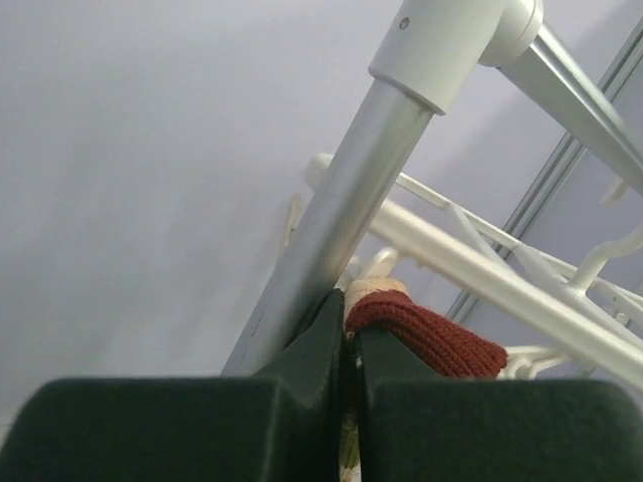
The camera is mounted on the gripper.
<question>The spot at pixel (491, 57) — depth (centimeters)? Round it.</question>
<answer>about 13 centimeters</answer>
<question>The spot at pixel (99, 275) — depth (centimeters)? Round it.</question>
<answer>about 47 centimeters</answer>
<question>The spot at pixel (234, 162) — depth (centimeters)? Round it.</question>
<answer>about 47 centimeters</answer>
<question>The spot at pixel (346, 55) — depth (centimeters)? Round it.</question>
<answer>about 46 centimeters</answer>
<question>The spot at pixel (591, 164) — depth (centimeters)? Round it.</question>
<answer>about 68 centimeters</answer>
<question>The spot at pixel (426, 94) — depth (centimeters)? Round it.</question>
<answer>about 12 centimeters</answer>
